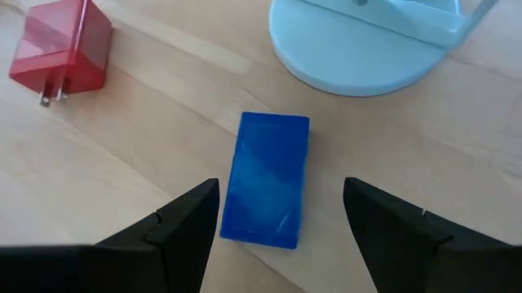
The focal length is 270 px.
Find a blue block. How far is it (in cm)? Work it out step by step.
Location: (267, 177)
Opposite edges: (258, 244), (278, 114)
Apparent size = √((278 - 258)² + (244 - 114)²) = 132 px
Physical size ≈ 6.0 cm
Depth = focal length · physical size / apparent size = 270 · 6.0 / 132 = 12.3 cm
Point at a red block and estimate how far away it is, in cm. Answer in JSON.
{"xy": [60, 49], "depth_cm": 15.8}
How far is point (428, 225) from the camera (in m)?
0.066
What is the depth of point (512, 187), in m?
0.115
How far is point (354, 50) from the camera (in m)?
0.142
